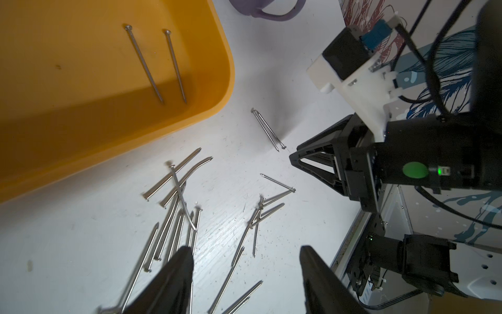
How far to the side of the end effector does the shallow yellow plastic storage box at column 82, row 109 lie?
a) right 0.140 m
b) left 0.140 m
b)
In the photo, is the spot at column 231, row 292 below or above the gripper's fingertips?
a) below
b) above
a)
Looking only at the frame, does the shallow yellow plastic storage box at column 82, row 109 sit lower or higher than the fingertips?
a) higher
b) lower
a)
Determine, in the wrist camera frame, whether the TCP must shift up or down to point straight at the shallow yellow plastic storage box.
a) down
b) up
b)
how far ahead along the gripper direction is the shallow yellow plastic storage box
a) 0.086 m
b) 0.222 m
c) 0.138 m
a)
